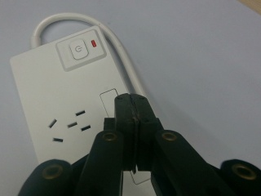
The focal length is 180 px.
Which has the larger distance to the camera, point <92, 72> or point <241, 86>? Point <241, 86>.
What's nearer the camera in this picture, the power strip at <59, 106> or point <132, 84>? The power strip at <59, 106>.
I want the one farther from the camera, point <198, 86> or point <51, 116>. Point <198, 86>.
